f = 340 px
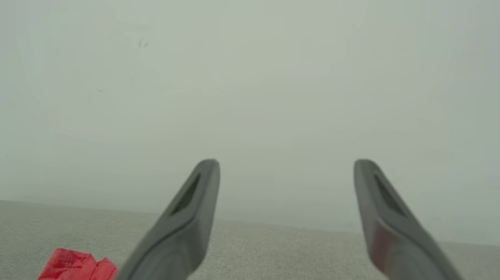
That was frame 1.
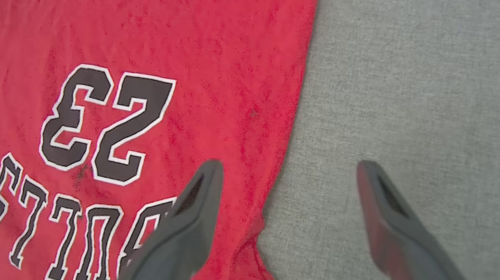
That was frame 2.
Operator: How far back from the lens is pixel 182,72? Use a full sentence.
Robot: The camera sees pixel 182,72 at a depth of 253 mm.
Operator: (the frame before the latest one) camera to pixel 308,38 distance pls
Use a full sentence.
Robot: Pixel 308,38 is at a depth of 581 mm.
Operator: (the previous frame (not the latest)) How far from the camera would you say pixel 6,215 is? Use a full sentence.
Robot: The distance between the lens and pixel 6,215 is 542 mm.
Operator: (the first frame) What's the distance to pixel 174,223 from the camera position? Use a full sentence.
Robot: Pixel 174,223 appears at a camera distance of 85 mm.
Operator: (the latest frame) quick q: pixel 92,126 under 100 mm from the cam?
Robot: No
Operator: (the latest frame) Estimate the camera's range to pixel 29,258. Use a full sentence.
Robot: The distance between the lens and pixel 29,258 is 255 mm.
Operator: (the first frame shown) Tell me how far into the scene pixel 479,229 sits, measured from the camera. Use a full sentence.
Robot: Pixel 479,229 sits 586 mm from the camera.
